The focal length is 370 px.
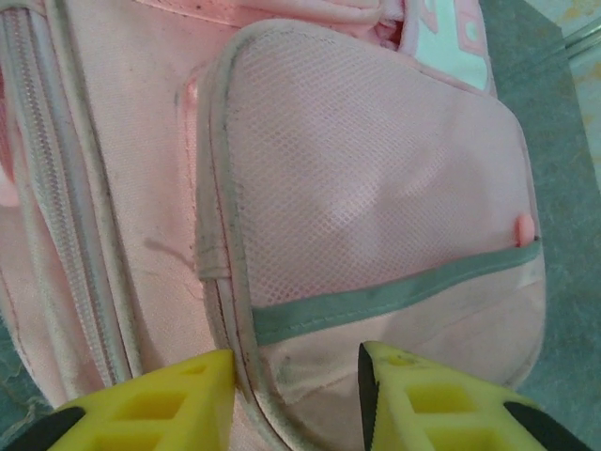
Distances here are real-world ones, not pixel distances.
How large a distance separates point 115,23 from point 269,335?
0.128 meters

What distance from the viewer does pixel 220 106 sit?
3.85 inches

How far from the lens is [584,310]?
0.429 meters

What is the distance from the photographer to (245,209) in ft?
0.319

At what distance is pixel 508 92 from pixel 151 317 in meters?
0.478

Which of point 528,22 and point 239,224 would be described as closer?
point 239,224

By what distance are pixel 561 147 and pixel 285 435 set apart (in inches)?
22.11

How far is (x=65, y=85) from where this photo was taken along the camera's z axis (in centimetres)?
12.7

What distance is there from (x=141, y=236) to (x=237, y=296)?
6.4 centimetres

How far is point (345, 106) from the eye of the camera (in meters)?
0.125

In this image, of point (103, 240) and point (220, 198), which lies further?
point (103, 240)

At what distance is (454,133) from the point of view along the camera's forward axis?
0.553 feet

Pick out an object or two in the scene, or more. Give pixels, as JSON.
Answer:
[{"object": "zip track", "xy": [38, 188]}, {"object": "mesh pocket", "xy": [376, 188]}]

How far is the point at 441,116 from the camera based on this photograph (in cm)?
16.5

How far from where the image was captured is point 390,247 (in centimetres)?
12.5

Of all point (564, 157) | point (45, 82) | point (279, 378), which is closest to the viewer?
point (279, 378)

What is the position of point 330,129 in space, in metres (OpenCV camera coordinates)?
(0.011, -0.031, 0.119)

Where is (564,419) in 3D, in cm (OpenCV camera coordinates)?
(26.2, 18.8, 35.7)
